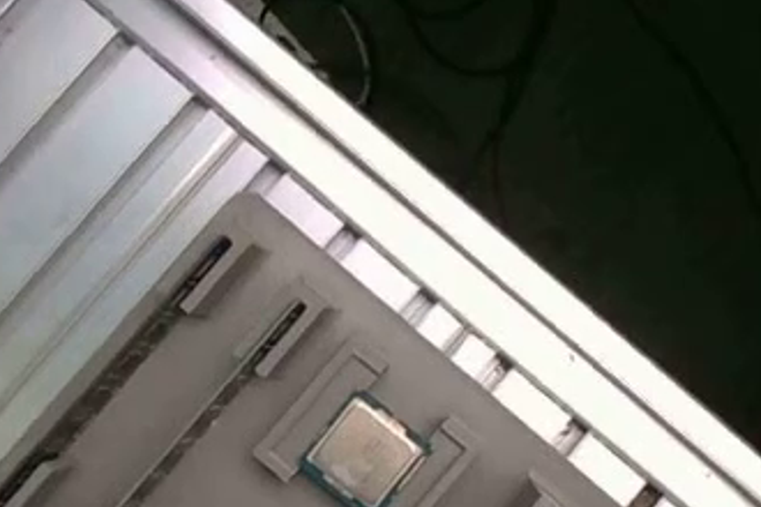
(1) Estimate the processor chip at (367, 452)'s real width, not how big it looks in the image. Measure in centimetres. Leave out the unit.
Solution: 3
